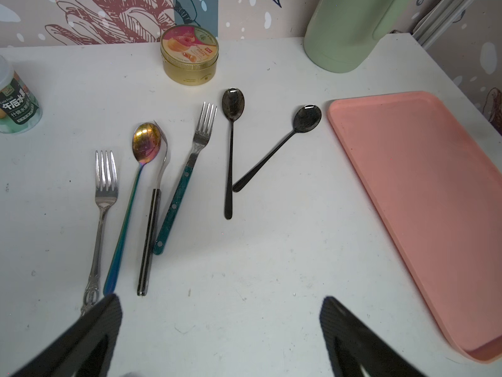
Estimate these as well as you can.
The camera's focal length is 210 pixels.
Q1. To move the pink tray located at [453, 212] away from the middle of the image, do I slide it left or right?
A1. right

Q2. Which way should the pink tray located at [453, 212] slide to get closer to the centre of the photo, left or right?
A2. left

